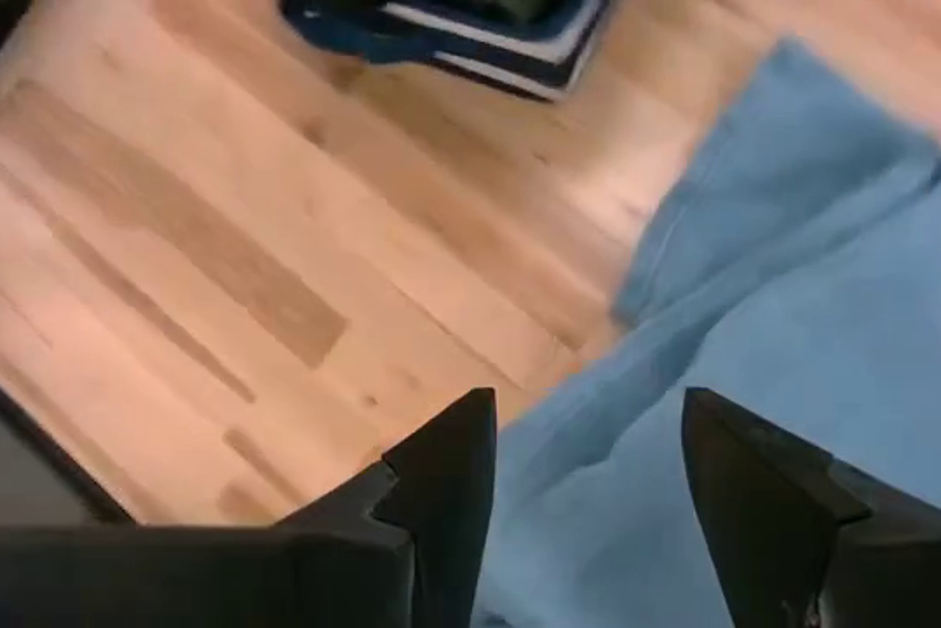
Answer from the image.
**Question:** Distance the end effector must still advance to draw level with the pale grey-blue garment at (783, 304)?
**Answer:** 8.9 inches.

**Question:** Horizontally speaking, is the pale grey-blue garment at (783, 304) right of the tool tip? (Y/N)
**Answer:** Y.

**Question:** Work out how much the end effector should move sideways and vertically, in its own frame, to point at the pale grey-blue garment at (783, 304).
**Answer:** 5.5 inches right, then 2.2 inches down.

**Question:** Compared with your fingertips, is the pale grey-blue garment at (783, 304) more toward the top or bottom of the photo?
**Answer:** Top.

